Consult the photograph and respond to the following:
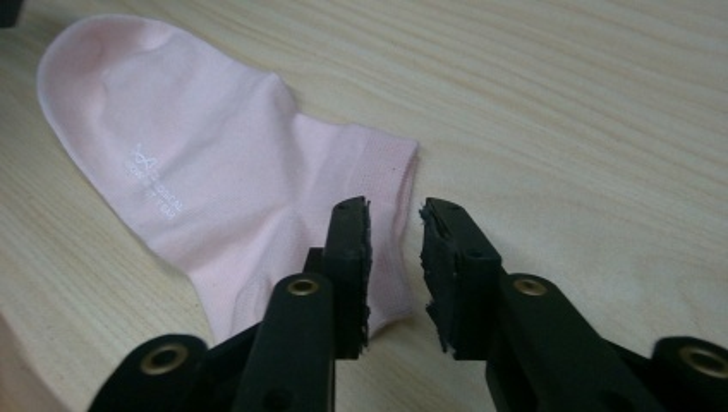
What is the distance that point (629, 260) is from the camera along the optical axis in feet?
0.40

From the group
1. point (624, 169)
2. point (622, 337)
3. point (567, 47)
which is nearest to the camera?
point (622, 337)

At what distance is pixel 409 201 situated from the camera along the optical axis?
0.14 metres

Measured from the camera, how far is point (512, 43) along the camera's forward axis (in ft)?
0.53

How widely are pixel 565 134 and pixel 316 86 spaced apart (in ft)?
0.34

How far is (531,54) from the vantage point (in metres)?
0.16

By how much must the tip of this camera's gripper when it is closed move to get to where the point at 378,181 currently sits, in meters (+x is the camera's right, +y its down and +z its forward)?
(-0.003, -0.015, 0.022)

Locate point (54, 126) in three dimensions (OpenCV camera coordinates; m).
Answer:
(-0.130, -0.033, 0.156)

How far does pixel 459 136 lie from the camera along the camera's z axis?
0.478ft

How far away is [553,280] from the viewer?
0.12 metres

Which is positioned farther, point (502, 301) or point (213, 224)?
point (213, 224)

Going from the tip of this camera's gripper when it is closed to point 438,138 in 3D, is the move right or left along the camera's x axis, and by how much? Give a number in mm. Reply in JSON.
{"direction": "right", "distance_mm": 21}

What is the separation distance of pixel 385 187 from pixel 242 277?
57 mm

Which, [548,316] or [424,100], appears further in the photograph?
[424,100]

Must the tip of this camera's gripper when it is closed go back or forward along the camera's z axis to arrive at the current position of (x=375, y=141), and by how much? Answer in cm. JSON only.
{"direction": "forward", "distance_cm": 3.1}

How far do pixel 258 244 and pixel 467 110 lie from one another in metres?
0.10

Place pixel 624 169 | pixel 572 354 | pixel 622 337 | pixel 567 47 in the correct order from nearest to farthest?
pixel 572 354 → pixel 622 337 → pixel 624 169 → pixel 567 47

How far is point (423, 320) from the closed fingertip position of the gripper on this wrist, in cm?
3.3

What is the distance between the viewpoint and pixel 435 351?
115mm

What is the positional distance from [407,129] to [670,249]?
3.87 inches

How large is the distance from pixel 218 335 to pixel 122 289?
0.06 m

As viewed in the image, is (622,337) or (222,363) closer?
(222,363)

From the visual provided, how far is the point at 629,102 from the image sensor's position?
0.14 metres

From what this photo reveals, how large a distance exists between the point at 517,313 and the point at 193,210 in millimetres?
113

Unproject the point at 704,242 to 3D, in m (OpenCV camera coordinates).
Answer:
(0.112, 0.012, 0.122)

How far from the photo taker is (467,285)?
0.07 m

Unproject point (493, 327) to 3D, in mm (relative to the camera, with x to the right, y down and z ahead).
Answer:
(26, 24, 73)
